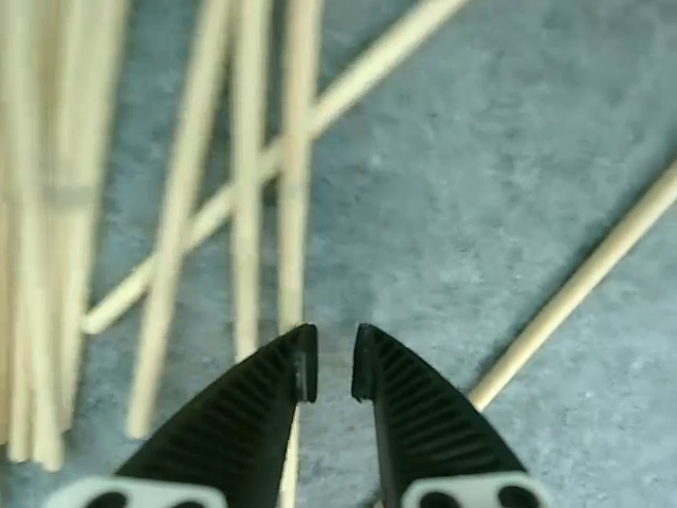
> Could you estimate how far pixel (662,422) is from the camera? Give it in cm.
14.9 cm
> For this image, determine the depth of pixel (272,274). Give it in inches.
5.1 in
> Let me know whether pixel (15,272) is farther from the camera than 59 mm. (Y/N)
Y
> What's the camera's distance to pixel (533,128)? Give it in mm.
113 mm
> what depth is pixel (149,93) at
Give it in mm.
111 mm
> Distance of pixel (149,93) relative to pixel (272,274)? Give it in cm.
5.3 cm
